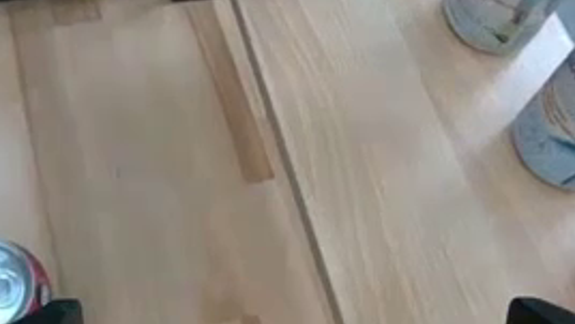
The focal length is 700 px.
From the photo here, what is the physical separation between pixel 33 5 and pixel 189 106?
0.506 ft

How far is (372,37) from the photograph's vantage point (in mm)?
410

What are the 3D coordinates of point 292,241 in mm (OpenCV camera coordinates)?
(3, 57, 495)

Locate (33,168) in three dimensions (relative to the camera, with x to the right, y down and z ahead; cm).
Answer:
(-18.1, 0.5, 48.5)

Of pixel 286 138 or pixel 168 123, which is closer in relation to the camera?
pixel 286 138

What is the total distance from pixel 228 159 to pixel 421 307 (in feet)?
0.750

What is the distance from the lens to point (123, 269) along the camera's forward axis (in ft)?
1.509

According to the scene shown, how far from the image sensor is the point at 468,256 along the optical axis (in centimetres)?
34.8

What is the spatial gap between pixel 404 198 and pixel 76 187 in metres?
0.243

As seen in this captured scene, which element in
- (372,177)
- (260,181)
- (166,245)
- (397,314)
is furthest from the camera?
(260,181)

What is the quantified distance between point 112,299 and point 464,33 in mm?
273

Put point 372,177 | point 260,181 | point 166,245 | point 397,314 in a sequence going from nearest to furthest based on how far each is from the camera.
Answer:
1. point 397,314
2. point 372,177
3. point 166,245
4. point 260,181

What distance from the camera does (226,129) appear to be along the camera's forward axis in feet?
1.741

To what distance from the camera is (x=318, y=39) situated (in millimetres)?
402

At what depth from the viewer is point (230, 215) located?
0.496m

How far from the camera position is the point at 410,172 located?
0.367m

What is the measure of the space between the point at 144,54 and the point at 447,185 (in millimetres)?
286

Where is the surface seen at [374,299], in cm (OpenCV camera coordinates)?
(4.0, 6.5, 32.6)

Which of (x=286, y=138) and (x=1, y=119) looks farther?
(x=1, y=119)

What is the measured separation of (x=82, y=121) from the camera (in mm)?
512

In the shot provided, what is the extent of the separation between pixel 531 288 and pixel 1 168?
35.3 centimetres

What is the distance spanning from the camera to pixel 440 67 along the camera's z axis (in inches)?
16.02
